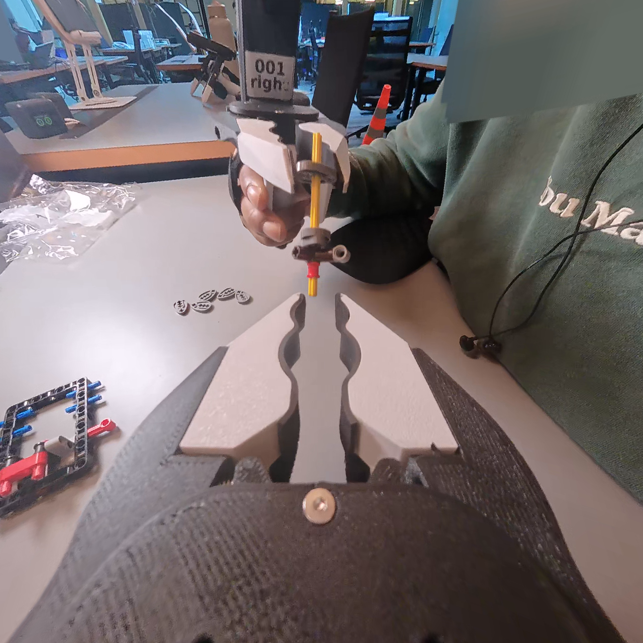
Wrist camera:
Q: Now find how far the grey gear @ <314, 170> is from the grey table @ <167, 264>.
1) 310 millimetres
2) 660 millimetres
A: 1
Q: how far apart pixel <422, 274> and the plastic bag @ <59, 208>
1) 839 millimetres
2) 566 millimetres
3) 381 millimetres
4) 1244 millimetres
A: 2
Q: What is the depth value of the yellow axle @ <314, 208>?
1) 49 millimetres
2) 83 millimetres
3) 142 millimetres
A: 3
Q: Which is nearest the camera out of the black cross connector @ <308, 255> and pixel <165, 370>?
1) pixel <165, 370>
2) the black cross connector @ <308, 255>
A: 2
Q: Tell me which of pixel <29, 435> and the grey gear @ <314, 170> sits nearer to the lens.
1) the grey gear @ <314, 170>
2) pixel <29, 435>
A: 1
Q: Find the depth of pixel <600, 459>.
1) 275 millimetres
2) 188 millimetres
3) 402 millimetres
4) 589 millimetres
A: 2
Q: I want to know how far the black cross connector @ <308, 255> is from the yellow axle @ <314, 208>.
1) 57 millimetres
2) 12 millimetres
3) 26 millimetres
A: 3
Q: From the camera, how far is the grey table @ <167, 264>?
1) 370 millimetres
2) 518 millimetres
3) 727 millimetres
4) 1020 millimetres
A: 1
